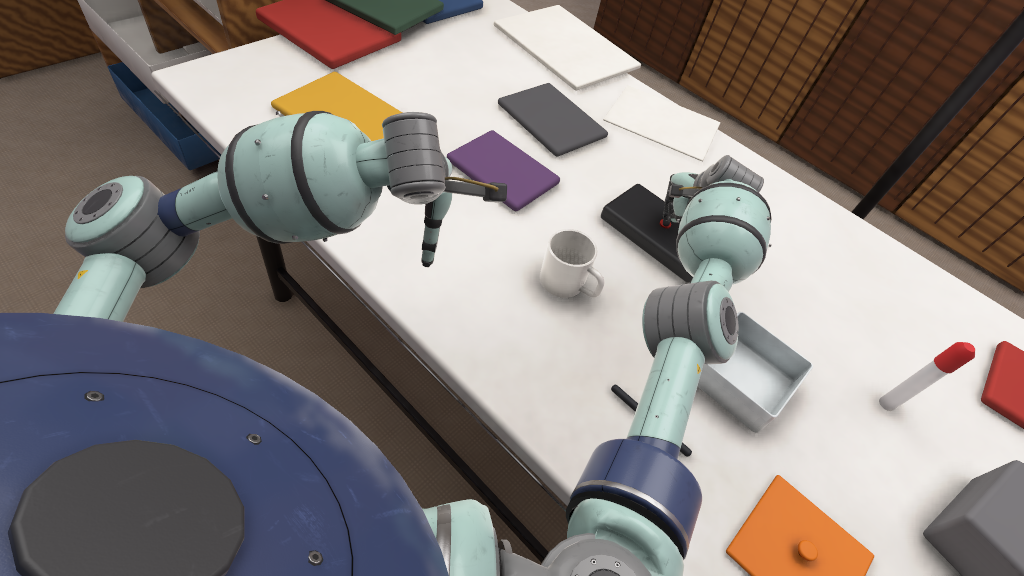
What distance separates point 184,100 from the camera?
116.3 cm

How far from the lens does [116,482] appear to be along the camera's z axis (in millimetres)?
188

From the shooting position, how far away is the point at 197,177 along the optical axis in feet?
6.69

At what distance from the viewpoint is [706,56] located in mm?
2712

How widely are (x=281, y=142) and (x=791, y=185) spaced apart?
115.6 centimetres

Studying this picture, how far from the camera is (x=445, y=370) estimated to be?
874 millimetres

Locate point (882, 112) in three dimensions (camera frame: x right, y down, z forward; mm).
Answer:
(1510, -715, 2312)

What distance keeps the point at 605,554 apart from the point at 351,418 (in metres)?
1.26

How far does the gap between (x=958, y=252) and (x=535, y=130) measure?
2150 millimetres

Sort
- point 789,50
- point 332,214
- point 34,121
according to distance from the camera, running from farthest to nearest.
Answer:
1. point 789,50
2. point 34,121
3. point 332,214

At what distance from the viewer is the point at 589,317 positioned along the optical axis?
0.97 metres

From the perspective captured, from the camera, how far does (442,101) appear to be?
1291 mm

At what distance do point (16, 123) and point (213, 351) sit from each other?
8.245 ft

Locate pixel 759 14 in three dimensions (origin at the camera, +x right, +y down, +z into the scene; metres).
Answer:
(1.070, -1.182, 2.452)

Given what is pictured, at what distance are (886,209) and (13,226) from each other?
3322 mm

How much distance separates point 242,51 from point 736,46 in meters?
2.16

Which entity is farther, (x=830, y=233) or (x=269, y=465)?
(x=830, y=233)

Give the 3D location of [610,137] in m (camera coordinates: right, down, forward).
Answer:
(0.226, -0.345, 1.300)

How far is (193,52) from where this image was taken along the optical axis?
188.6 cm

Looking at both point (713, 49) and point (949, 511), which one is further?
point (713, 49)

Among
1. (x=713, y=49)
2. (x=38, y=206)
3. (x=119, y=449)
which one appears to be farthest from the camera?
(x=713, y=49)

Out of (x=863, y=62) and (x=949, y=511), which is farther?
(x=863, y=62)

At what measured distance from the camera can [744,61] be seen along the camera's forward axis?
2598 millimetres
